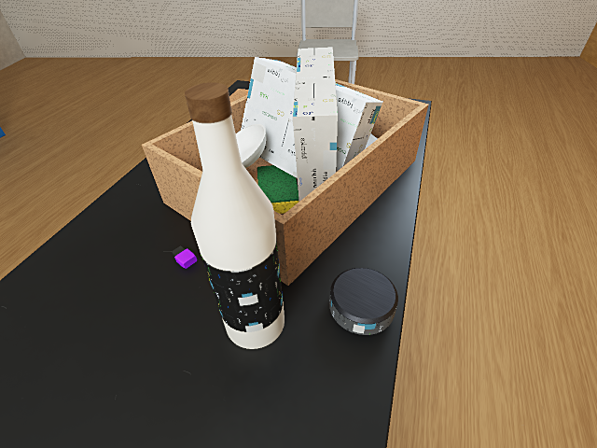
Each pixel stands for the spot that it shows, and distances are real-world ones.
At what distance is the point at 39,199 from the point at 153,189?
1.886 m

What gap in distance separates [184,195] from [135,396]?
28.9 centimetres

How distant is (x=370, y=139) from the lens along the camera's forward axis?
2.067ft

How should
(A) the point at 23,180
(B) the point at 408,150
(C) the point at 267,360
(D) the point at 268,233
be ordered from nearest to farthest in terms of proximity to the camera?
(D) the point at 268,233, (C) the point at 267,360, (B) the point at 408,150, (A) the point at 23,180

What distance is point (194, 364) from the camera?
0.407 m

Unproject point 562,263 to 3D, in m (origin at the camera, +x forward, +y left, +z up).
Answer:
(1.592, -1.220, -0.184)

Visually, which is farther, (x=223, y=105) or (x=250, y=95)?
(x=250, y=95)

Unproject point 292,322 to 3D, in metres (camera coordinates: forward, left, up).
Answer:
(0.443, 0.008, -0.127)

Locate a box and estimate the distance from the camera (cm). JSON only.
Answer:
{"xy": [314, 119], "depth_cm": 44.8}

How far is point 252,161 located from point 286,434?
0.389m

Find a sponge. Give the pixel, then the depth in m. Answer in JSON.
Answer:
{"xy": [278, 188], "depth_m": 0.594}

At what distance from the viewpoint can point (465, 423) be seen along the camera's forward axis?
1.123 meters

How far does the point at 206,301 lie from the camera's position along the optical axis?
1.541 ft

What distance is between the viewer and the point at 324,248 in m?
0.529

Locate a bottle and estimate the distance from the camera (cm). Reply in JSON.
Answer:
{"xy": [234, 226], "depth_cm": 28.7}

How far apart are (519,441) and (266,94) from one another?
1.275 metres

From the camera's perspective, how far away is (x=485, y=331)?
1355 millimetres

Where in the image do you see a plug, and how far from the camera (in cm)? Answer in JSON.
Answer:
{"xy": [184, 257], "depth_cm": 51.3}

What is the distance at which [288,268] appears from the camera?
46.3 cm

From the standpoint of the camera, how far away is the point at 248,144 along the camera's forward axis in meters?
0.627

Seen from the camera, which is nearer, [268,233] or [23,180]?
[268,233]
